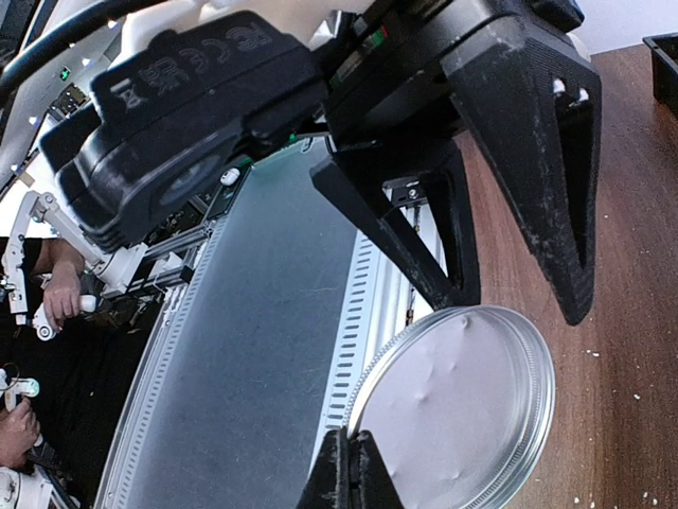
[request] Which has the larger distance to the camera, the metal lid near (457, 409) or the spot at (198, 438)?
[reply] spot at (198, 438)
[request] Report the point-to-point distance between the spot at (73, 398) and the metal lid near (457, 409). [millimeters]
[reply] 939
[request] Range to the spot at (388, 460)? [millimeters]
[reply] 100
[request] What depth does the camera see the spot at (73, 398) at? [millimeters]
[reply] 657
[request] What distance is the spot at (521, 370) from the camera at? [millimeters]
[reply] 118
